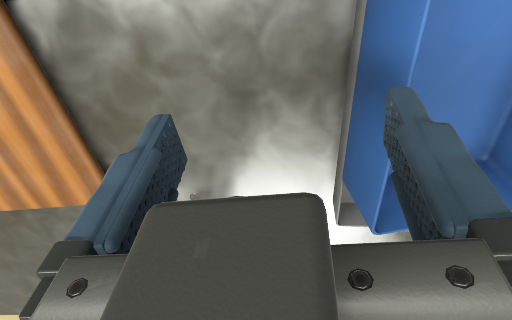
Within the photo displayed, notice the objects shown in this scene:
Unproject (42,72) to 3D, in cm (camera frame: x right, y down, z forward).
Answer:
(-25.8, -10.6, 40.9)

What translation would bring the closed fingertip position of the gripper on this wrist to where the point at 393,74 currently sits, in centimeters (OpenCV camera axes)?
(9.8, -5.2, 10.9)

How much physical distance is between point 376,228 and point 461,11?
225 mm

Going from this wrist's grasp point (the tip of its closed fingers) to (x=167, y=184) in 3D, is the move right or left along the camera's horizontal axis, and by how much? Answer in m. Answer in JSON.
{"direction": "left", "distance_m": 0.048}

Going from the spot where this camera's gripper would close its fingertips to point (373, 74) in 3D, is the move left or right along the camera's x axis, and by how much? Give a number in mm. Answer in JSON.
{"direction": "right", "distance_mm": 94}

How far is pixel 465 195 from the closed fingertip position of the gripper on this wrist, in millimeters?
86

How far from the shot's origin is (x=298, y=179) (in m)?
0.500

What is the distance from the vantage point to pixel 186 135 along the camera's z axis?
1.526 ft

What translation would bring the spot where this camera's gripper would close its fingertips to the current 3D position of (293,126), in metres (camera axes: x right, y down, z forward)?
(0.039, -0.029, 0.286)

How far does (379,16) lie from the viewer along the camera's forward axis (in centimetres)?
27.4

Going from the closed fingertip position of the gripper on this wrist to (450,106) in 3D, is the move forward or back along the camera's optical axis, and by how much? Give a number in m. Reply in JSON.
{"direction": "forward", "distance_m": 0.222}

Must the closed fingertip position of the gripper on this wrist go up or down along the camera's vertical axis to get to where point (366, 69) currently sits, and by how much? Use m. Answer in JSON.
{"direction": "up", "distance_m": 0.068}

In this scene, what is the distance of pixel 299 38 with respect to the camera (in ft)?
1.220

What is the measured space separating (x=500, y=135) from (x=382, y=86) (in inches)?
9.12

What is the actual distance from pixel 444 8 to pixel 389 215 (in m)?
0.212

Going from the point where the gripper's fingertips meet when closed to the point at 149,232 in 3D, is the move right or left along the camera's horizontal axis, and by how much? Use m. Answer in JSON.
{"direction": "left", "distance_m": 0.027}

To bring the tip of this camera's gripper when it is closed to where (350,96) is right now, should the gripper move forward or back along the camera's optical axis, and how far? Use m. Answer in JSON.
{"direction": "forward", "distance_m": 0.215}

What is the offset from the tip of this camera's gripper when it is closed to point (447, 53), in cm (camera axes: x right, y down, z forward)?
(18.1, -9.1, 18.0)

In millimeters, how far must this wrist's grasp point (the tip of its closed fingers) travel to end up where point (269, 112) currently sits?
279

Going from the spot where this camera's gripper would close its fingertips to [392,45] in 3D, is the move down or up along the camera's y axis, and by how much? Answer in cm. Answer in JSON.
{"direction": "up", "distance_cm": 7.3}
